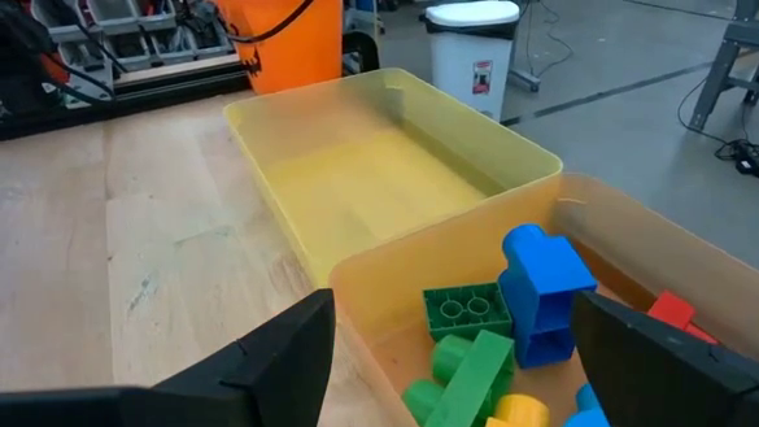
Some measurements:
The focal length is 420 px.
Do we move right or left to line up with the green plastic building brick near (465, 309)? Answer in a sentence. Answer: Relative to the end effector, the green plastic building brick near (465, 309) falls on the right.
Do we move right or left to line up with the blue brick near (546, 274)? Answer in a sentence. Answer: Relative to the end effector, the blue brick near (546, 274) falls on the right.
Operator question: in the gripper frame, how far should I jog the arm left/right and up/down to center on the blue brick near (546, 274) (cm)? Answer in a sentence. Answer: To line the gripper up with the blue brick near (546, 274) in its own frame, it should move 5.5 centimetres right and 3.8 centimetres down.
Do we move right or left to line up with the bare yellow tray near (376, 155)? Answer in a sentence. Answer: Relative to the end effector, the bare yellow tray near (376, 155) falls on the left.
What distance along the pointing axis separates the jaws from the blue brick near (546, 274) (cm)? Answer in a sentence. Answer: The gripper's remaining advance to be level with the blue brick near (546, 274) is 9.8 centimetres.
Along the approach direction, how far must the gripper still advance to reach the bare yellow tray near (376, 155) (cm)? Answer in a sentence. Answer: Along the tool axis, the bare yellow tray near (376, 155) sits beyond the tool tip by 33.9 centimetres.
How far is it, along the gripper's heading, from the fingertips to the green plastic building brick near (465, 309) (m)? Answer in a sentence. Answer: Moving straight along its axis, the tool tip reaches the level of the green plastic building brick near (465, 309) after 0.133 metres.
